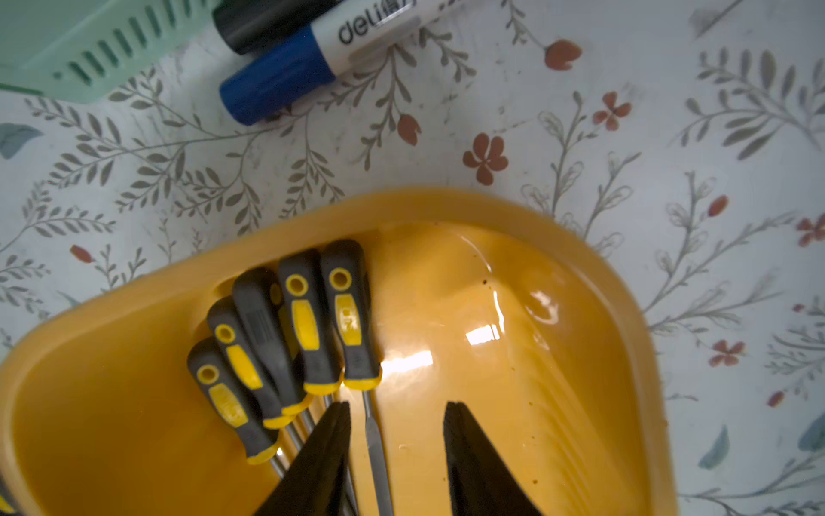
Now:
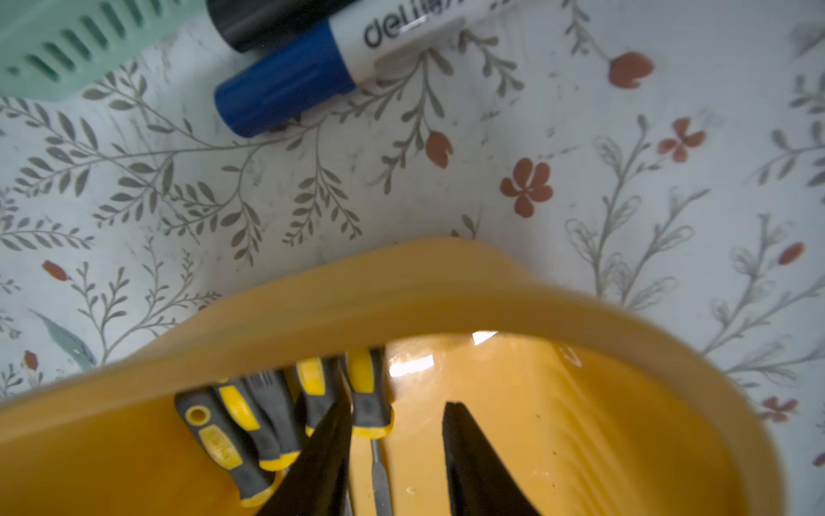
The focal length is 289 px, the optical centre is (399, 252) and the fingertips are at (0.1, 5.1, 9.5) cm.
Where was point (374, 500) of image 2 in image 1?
[369, 457]
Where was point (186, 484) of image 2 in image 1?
[198, 441]
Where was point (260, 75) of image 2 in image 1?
[256, 70]
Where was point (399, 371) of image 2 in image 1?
[386, 331]
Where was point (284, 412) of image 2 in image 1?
[284, 367]
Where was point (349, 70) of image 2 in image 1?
[328, 64]
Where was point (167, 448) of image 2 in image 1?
[181, 404]
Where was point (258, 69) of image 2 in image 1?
[255, 67]
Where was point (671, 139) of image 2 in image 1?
[603, 111]
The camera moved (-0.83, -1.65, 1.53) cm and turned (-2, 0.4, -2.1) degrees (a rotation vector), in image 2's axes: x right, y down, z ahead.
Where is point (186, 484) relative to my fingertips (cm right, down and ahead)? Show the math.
Same point in image 1: (198, 441)
Lens distortion: small
With the camera's turn undone = (198, 441) rotated by (2, -0.4, 2.1) degrees = (193, 420)
Shift in y = 420 - 484 = -64 px
Pixels from centre = 420 - 252 = 168 px
Depth = (focal length * move down - pixels from centre * move ahead) / shift = (289 * (-1.65) - 168 * 1.53) / (-64) = (-476.85 - 257.04) / (-64) = -733.89 / (-64) = 11.5 cm
Right of the camera: about -8.5 cm
Down from the camera: about 8.6 cm
Offset = (right, down, depth) - fingertips = (-8.5, 8.6, 11.5) - (0.1, 5.1, 9.5) = (-8.6, 3.5, 2.0) cm
Is that point where the fingertips would close? no
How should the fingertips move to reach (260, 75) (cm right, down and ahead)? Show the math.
Same point in image 1: (256, 70)
Lens distortion: small, but non-square pixels can throw off triangulation
Depth by eye: about 7.8 cm
Right of the camera: about -3.8 cm
Down from the camera: about -4.5 cm
Offset = (right, down, depth) - fingertips = (-3.8, -4.5, 7.8) - (0.1, 5.1, 9.5) = (-3.9, -9.6, -1.7) cm
Is that point where the fingertips would close? no
